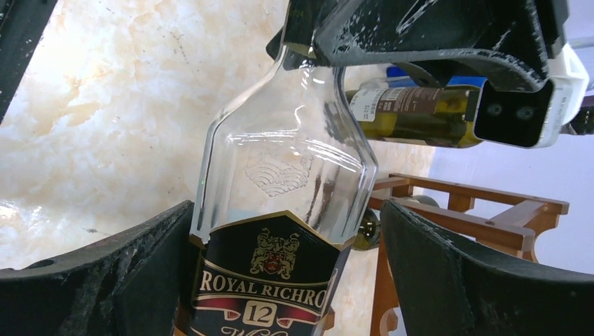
The wine bottle at (419, 115) — how far ahead of the fingertips along the approach axis?
Options: 7.8 inches | 17.7 inches | 11.7 inches | 5.1 inches
7.8 inches
The wine bottle at (419, 115) sideways from the fingers: how far?
Options: right: 5.9 inches | left: 5.9 inches
right: 5.9 inches
